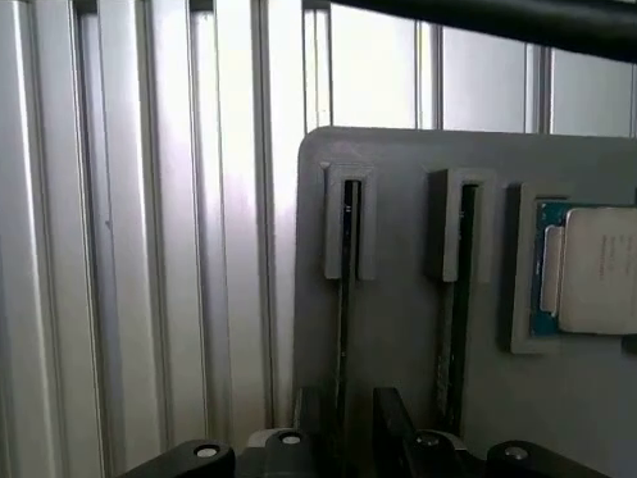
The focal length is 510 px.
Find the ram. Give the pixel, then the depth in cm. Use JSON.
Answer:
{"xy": [345, 319], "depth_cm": 16.7}

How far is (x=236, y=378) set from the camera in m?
0.187

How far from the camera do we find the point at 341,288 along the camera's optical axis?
16.2 cm

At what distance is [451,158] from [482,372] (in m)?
0.077

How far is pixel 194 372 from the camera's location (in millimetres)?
187

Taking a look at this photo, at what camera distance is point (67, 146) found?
0.594ft

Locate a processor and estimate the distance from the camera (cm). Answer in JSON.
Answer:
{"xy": [612, 269], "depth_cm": 16.7}

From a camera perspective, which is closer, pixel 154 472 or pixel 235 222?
pixel 154 472

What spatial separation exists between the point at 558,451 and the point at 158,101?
19.5cm

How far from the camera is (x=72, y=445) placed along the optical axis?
18.6cm

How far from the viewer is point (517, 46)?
185 mm

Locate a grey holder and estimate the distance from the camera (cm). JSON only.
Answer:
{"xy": [400, 159], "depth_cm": 17.6}

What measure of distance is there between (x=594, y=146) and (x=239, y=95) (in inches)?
5.02

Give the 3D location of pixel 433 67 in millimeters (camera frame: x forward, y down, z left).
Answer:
(185, -62, -41)

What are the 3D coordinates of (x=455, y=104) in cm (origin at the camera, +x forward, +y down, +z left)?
(18.4, -4.8, -4.9)

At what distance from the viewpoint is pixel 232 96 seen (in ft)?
0.599

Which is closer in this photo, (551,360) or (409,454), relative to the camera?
(409,454)

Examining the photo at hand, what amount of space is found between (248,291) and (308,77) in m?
0.081

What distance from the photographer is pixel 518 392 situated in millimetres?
182
